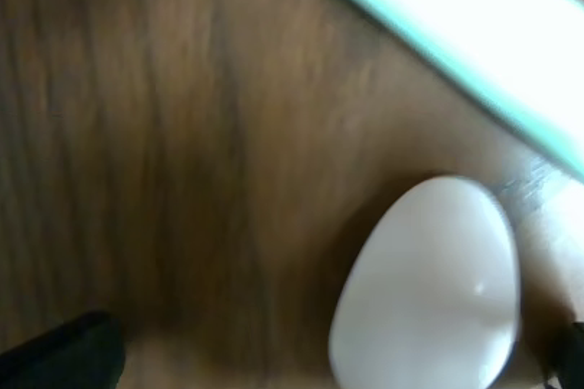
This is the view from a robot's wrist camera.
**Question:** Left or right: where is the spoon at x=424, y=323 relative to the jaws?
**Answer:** right

